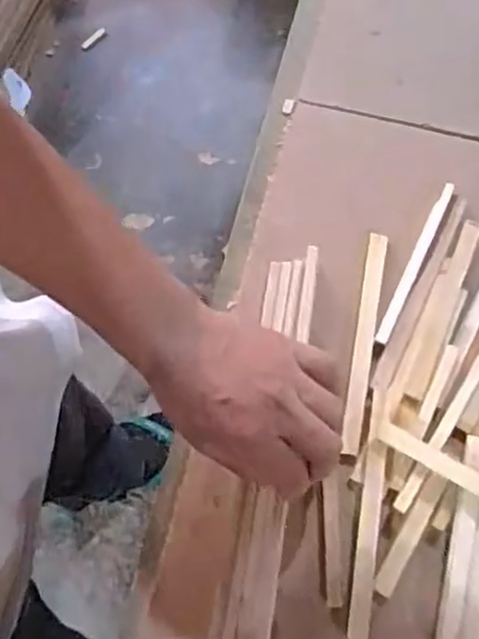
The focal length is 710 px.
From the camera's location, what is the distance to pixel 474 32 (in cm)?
58.4

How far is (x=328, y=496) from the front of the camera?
0.55 metres

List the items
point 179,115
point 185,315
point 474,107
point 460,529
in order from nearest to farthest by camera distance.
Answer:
point 185,315
point 460,529
point 474,107
point 179,115

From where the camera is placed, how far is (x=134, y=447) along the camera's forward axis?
4.331ft

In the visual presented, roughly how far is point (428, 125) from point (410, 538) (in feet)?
1.04

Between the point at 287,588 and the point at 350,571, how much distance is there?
4.8 centimetres

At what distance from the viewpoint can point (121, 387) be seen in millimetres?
1339

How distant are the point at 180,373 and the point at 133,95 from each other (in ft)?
3.80

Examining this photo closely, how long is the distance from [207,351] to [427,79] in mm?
316

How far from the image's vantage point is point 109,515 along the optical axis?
4.331 feet

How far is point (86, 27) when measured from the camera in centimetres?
149.6

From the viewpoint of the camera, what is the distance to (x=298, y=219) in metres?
0.58

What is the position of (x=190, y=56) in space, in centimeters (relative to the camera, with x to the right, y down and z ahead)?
(-10.5, -55.6, 143.5)

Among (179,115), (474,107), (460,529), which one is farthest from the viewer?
(179,115)

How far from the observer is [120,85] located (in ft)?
4.83

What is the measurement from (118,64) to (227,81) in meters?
0.26

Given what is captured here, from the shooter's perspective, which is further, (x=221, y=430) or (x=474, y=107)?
(x=474, y=107)

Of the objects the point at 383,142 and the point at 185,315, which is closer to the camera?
the point at 185,315

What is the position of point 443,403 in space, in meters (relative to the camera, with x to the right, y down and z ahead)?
(0.146, 0.057, 0.527)

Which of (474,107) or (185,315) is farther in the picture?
(474,107)

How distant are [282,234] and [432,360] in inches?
5.94

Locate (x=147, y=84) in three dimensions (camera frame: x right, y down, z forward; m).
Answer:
(-0.199, -0.505, 1.464)

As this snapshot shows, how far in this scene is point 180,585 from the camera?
0.54 m
